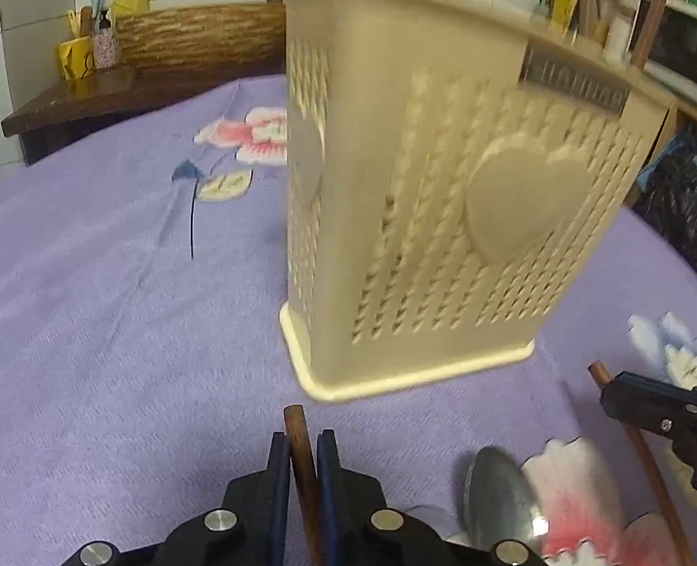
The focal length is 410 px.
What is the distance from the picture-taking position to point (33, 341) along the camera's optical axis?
16.2 centimetres

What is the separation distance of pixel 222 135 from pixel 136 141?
0.092 meters

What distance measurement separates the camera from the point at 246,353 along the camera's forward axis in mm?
181

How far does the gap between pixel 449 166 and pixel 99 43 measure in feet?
3.400

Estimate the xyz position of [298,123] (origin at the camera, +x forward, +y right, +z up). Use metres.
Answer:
(0.125, -0.015, 0.053)

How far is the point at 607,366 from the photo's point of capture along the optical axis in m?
0.214

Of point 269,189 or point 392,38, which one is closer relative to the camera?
point 392,38

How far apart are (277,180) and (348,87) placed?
9.20 inches

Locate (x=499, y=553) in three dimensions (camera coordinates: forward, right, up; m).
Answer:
(0.063, 0.032, -0.052)

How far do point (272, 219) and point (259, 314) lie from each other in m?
0.089

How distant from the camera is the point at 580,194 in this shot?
129 mm

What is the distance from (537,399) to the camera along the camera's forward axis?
187mm

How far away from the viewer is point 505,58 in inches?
3.37

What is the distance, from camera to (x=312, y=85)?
103 millimetres

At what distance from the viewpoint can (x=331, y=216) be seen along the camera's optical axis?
11.4 cm

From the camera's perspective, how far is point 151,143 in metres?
0.353

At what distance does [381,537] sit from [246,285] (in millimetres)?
167

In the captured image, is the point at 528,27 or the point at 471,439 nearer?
the point at 528,27

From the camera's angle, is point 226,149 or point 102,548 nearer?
point 102,548

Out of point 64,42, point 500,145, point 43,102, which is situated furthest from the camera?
point 64,42

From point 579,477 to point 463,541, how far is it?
7.3cm

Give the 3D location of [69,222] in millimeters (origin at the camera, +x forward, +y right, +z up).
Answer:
(242, -200, 52)

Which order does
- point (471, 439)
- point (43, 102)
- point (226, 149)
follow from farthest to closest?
point (43, 102) > point (226, 149) > point (471, 439)
